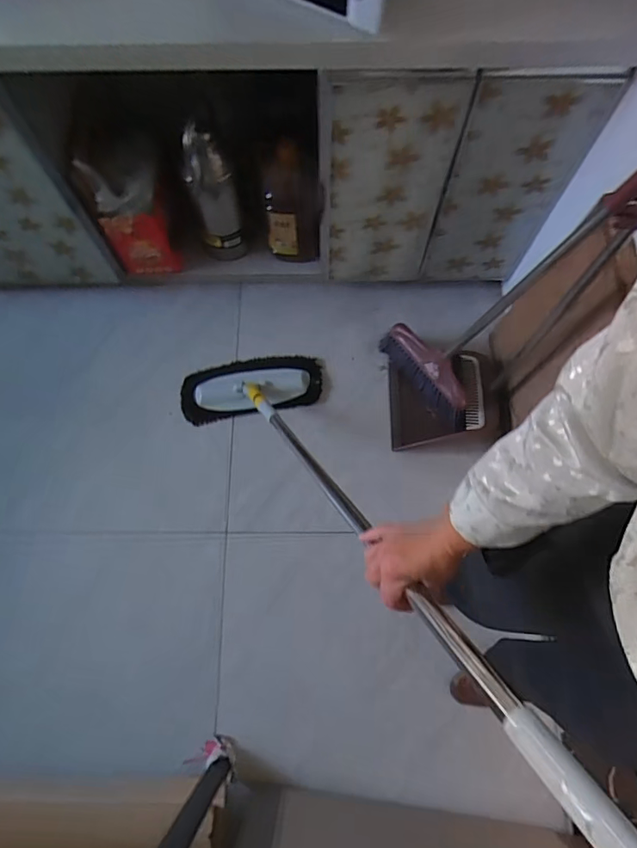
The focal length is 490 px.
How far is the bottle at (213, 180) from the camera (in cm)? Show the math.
Edges: (188, 119), (236, 258)
Physical size: about 39.0 cm
Apparent size = sqrt((236 - 188)^2 + (258 - 119)^2) = 147 px
Distance from the camera = focal length * physical size / apparent size = 490 * 39.0 / 147 = 130.0 cm
